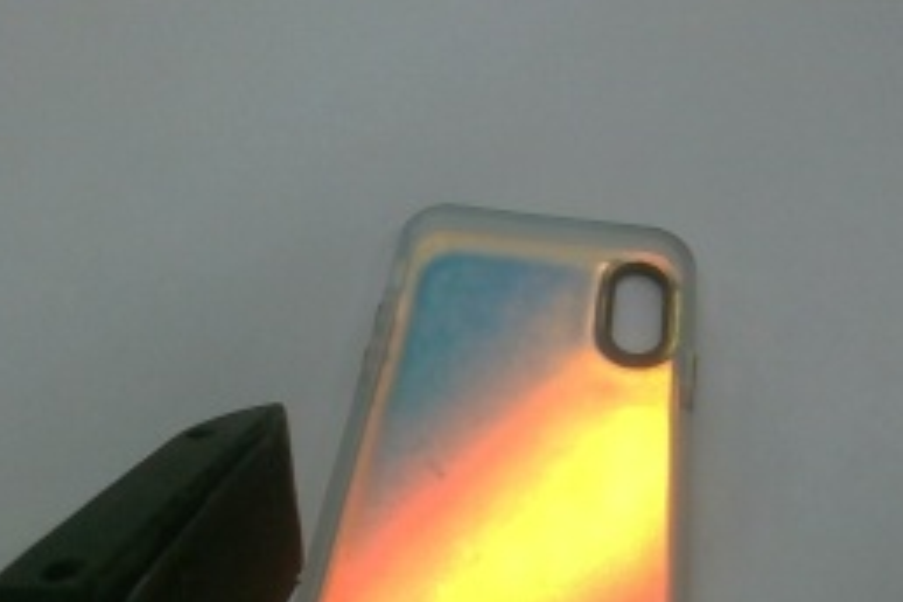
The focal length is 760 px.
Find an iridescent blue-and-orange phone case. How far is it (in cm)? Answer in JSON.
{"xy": [509, 547], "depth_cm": 16.0}
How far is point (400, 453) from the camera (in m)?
0.17
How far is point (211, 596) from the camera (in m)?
0.07
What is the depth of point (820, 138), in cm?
23.4
